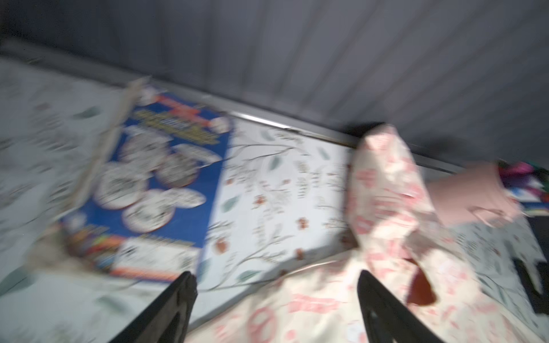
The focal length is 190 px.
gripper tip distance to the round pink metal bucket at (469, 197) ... 421 millimeters
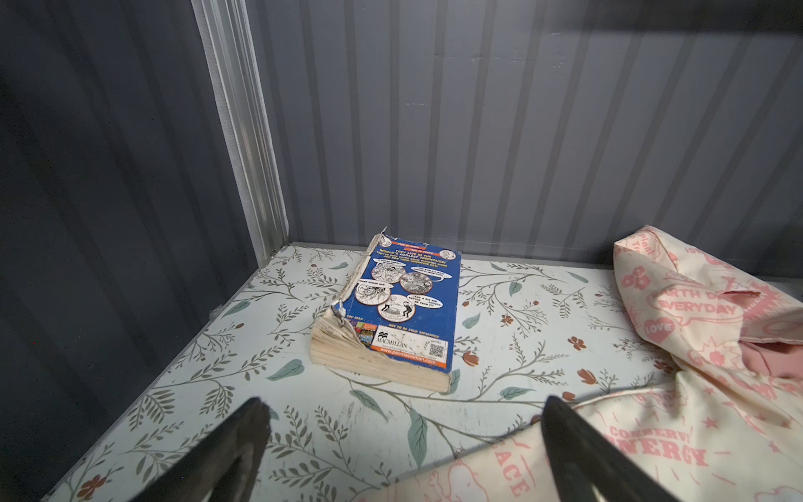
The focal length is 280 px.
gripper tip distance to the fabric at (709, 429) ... 265 millimeters
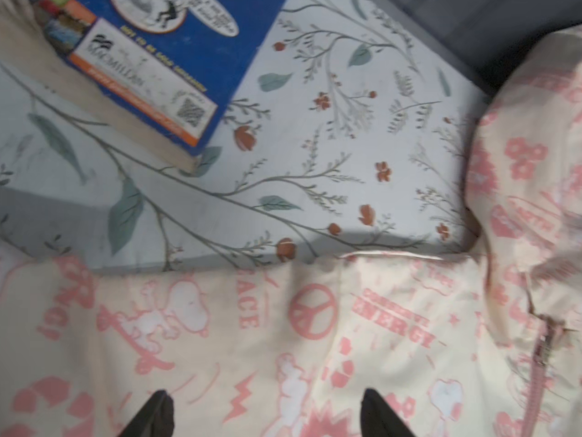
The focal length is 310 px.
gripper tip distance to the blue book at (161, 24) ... 177 millimeters
